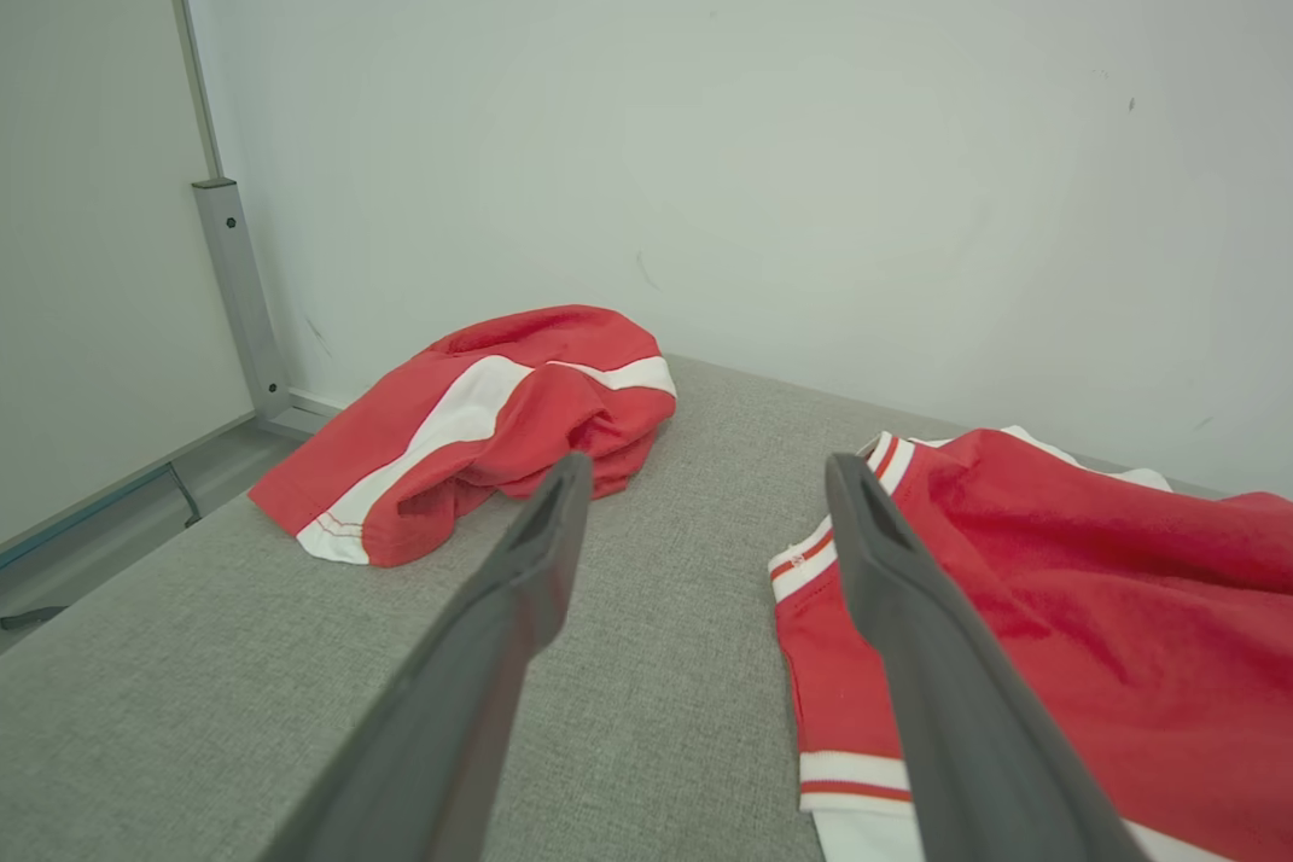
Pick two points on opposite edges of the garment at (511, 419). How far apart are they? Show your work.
Real span ≈ 21.6 cm
Endpoints: (258, 504), (666, 368)
Apparent span = sqrt((666 - 258)^2 + (504 - 368)^2) = 430 px
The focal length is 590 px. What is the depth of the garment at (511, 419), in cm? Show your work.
Depth = focal length * real span / apparent span = 590 * 21.6 / 430 = 29.6 cm
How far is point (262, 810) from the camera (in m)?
0.165
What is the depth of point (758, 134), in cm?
52.7
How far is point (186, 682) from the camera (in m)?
0.198
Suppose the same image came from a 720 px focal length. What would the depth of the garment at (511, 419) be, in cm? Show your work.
Depth = focal length * real span / apparent span = 720 * 21.6 / 430 = 36.2 cm
